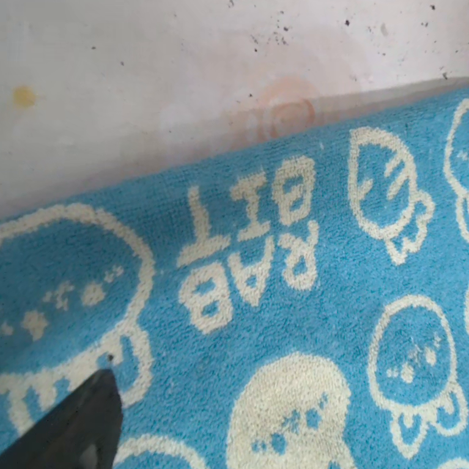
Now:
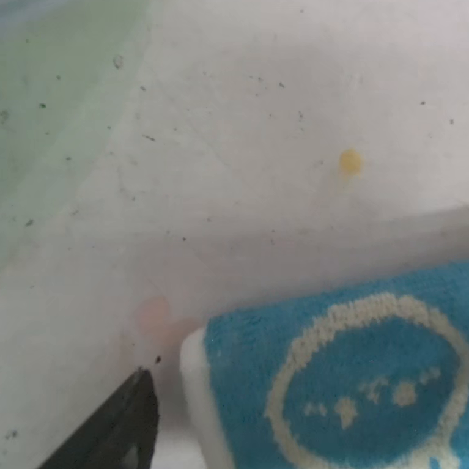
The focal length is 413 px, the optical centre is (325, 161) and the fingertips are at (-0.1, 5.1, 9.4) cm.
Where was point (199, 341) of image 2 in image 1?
out of view
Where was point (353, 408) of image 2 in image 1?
[42, 320]
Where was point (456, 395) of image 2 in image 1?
[141, 287]
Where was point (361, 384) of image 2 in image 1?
[45, 294]
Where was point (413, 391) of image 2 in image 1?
[100, 290]
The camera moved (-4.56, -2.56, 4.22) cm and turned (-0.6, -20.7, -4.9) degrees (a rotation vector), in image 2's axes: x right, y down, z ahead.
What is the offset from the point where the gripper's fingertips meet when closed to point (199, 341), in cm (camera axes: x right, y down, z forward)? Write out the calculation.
In image 1: out of view, so can't triangulate
Depth ~ 9.9 cm
Right of the camera ~ -3.0 cm
Down from the camera ~ 4.1 cm
From the fingertips = (right, down, depth) - fingertips = (-3.0, 4.1, 9.9) - (-0.1, 5.1, 9.4) = (-2.9, -1.0, 0.5) cm
Would closing now pinch that exact spot? maybe
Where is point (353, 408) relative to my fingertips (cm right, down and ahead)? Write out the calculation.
In image 1: (42, 320)
Lens distortion: small
Corrected for the turn = (42, 320) rotated by (0.6, 20.7, 4.9) degrees = (215, 276)
Disparity in x = 215 - 353 = -138 px
Pixels from centre = 215 - 325 = -110 px
Depth = (focal length * move right - pixels from centre * move ahead) / disparity = (413 * (-4.56) - (-110) * 4.22) / (-138) = (-1883.28 - (-464.2)) / (-138) = -1419.08 / (-138) = 10.3 cm
Right of the camera ~ 0.7 cm
Down from the camera ~ 5.8 cm
From the fingertips = (right, down, depth) - fingertips = (0.7, 5.8, 10.3) - (-0.1, 5.1, 9.4) = (0.8, 0.7, 0.9) cm
Would closing now pinch that exact spot? maybe
